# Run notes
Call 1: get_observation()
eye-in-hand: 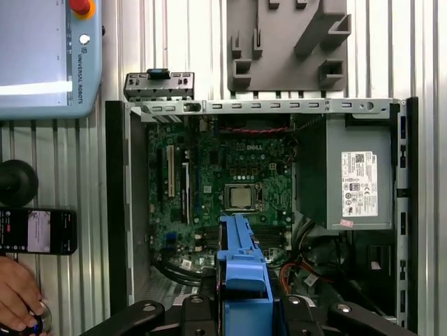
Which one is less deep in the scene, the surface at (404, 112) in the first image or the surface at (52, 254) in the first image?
the surface at (404, 112) in the first image

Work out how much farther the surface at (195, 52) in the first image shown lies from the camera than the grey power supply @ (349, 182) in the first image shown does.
about 15.5 cm

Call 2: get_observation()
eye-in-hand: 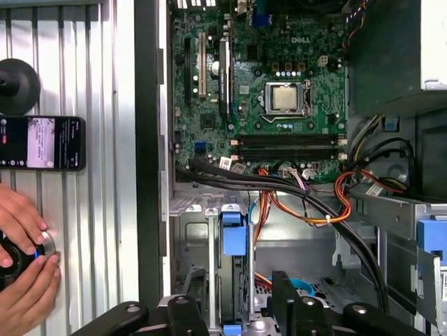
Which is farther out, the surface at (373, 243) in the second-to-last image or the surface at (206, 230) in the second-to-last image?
the surface at (206, 230) in the second-to-last image

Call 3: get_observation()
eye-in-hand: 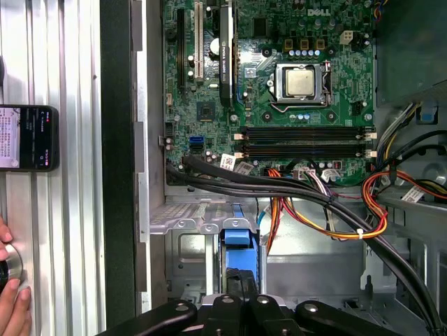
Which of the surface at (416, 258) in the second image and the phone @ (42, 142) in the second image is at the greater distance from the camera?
the phone @ (42, 142) in the second image

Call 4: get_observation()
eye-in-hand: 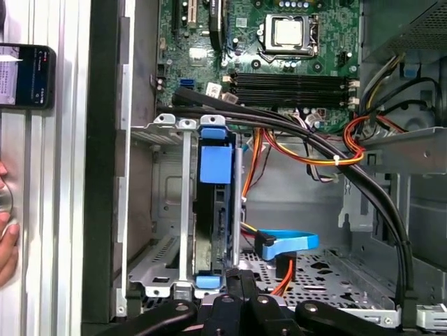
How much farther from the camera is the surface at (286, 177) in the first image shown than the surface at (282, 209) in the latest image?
11.7 cm

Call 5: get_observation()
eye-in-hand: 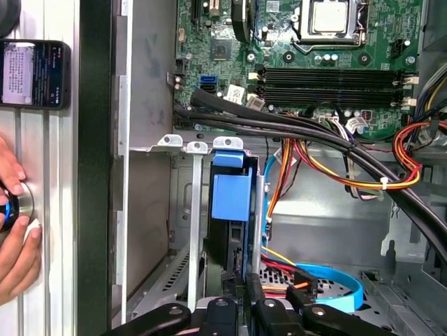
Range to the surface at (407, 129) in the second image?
about 39.8 cm

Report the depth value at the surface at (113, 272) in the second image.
about 41.5 cm

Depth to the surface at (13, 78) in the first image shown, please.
about 45.5 cm

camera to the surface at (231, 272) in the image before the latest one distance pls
about 15.9 cm

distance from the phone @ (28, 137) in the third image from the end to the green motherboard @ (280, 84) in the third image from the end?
about 30.6 cm

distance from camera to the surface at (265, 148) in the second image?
about 38.8 cm

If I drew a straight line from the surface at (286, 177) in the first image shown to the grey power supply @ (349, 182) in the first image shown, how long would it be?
about 14.8 cm

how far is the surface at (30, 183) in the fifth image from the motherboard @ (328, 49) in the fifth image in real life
about 39.0 cm

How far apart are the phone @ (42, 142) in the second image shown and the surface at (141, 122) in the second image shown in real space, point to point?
about 25.2 cm

